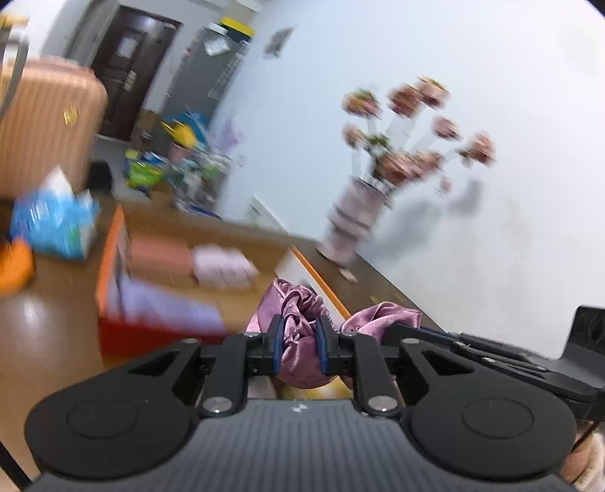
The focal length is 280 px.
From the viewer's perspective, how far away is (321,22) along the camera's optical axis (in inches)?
57.14

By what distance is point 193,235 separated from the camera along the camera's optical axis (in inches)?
17.27

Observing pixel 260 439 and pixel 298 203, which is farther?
pixel 298 203

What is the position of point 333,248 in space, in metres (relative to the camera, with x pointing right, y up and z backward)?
(0.091, 0.013, -0.799)

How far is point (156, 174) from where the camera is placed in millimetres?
2387

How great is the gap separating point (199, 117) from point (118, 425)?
9.188ft

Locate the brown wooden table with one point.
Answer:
(45, 333)

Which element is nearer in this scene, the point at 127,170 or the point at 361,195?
the point at 361,195

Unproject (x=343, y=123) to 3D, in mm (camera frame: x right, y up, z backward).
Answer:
(193, 589, -1186)

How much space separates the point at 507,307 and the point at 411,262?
13.60 inches

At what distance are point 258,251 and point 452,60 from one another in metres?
0.997

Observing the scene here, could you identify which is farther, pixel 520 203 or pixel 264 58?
pixel 264 58

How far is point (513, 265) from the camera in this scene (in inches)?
23.71

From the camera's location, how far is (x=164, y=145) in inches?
102.24

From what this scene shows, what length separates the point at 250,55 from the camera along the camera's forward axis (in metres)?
2.286

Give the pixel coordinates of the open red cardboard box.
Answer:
(114, 280)

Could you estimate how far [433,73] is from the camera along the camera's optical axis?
2.730 feet

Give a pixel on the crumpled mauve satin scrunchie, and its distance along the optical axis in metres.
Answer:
(293,322), 0.158 metres

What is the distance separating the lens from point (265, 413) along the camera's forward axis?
56 mm

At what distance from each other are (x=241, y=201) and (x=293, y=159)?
0.529 m
